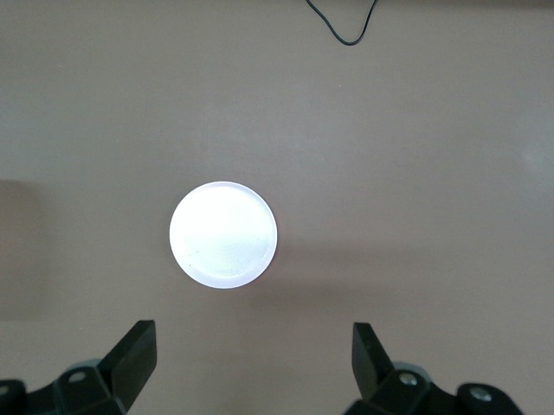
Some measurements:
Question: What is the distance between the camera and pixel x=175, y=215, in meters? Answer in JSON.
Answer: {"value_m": 0.576}

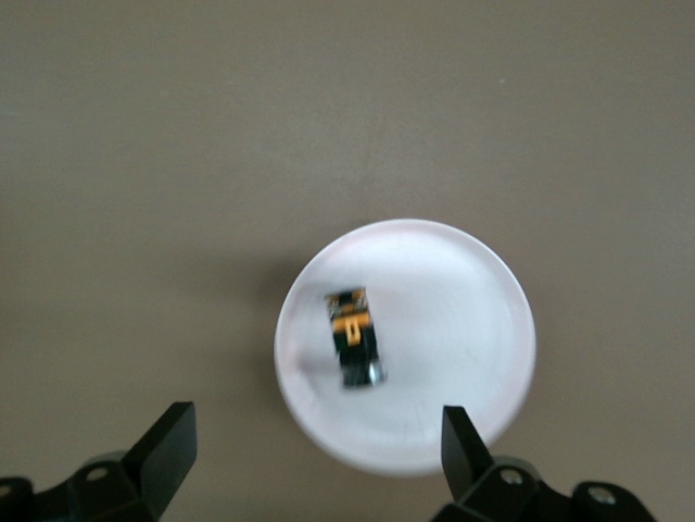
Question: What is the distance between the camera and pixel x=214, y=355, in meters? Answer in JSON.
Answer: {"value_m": 0.321}

